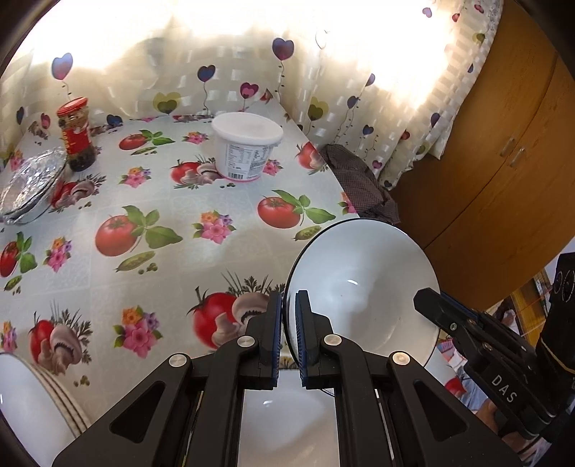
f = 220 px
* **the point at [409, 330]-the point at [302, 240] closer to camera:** The point at [409, 330].
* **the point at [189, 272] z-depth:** 243mm.
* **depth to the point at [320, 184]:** 400mm.
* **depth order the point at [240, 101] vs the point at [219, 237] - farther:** The point at [240, 101].
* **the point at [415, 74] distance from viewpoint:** 494mm.
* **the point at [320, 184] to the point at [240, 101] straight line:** 326mm.
